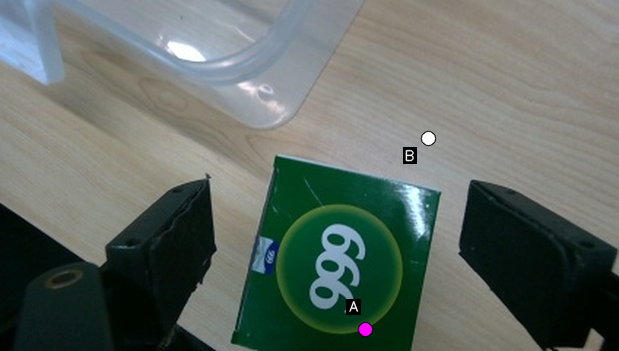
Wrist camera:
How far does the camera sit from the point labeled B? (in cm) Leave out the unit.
21.7
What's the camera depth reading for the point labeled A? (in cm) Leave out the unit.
13.2
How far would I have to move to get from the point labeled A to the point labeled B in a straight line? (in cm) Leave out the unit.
13.7
